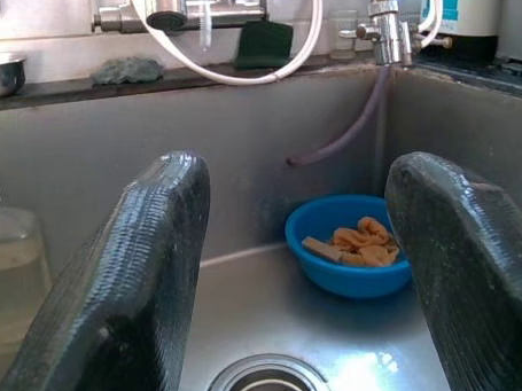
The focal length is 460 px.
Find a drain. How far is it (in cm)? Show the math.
Pixel: (263, 384)
Edge pixels: (212, 384), (325, 384)
Apparent span = 325 − 212 = 113 px
Actual span ≈ 9.9 cm
Distance from the camera = focal length × actual span ÷ apparent span = 460 × 9.9 ÷ 113 = 40.3 cm
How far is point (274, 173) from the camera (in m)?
0.555
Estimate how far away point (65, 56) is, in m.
0.485
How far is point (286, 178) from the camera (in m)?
0.563
